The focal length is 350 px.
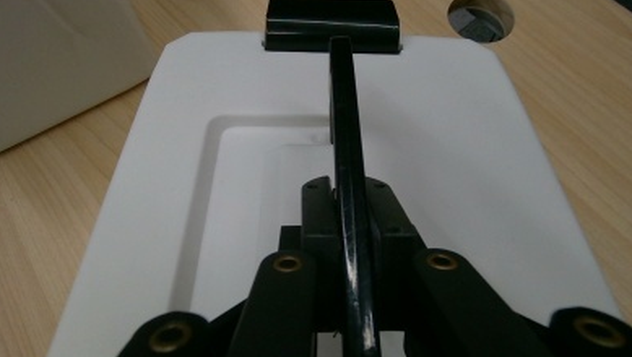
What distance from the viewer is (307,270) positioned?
0.07 meters

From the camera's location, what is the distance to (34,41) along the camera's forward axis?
19.1 centimetres

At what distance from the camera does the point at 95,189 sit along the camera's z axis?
9.26 inches

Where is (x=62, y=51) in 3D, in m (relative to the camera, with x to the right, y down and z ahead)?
(-0.149, -0.075, 0.204)

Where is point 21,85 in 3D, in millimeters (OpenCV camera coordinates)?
(-176, -56, 209)

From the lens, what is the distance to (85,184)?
9.32 inches

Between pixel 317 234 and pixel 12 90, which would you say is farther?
pixel 12 90

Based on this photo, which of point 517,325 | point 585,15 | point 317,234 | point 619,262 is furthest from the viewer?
point 585,15

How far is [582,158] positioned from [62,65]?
0.33 metres

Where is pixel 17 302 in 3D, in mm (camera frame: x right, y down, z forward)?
(-183, 76, 213)

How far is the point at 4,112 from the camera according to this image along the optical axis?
0.22 meters

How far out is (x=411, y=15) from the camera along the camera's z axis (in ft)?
0.89

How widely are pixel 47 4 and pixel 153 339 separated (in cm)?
20.3

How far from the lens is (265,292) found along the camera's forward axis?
0.06m

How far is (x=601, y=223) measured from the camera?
21.4cm

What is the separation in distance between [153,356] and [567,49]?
313 millimetres

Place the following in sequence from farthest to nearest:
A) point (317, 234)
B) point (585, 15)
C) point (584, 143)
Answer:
point (585, 15) → point (584, 143) → point (317, 234)

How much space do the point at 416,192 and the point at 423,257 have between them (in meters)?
0.10

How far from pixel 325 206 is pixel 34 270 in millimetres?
227

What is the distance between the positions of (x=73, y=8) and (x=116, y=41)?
3.1 centimetres

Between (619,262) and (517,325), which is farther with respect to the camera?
(619,262)

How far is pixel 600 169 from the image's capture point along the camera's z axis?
0.737ft

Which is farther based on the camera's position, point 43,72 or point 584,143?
point 584,143
